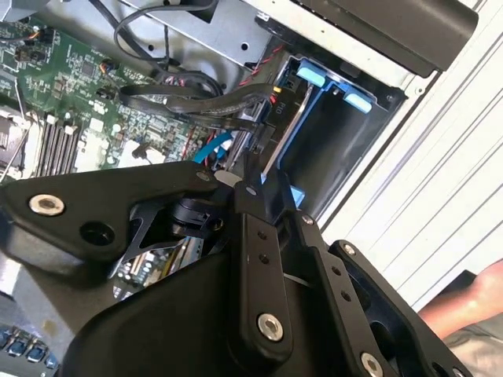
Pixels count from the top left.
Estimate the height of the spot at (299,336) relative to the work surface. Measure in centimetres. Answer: 28.1 cm
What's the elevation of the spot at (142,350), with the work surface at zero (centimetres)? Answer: 29.6 cm
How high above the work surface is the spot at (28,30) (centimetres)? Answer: 0.0 cm
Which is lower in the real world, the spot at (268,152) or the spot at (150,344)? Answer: the spot at (268,152)
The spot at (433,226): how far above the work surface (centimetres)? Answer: 0.0 cm
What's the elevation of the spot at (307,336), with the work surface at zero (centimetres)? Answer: 28.1 cm
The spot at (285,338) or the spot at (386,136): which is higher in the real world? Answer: the spot at (285,338)
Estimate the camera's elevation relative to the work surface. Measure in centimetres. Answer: 33.1 cm
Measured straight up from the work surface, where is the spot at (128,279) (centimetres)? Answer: 1.7 cm
